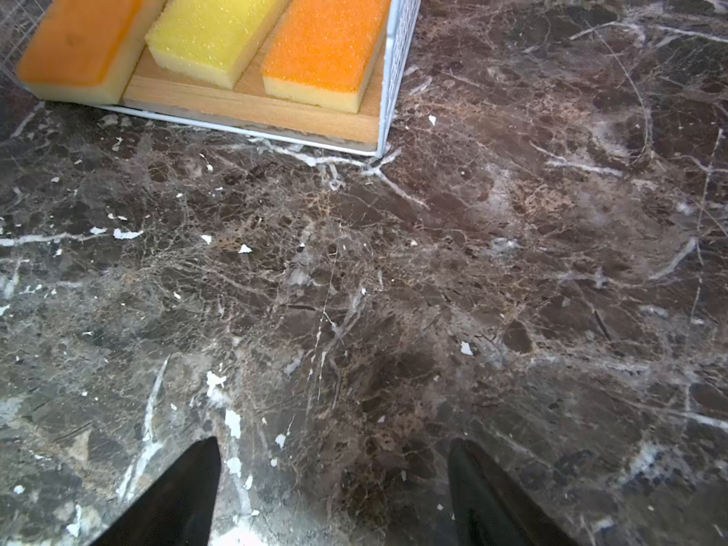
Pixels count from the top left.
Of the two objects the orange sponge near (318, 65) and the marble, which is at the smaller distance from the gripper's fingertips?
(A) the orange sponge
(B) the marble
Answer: (B) the marble
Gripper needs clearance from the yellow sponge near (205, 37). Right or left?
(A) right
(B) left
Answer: (A) right
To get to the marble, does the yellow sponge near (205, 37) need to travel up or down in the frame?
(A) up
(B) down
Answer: (B) down
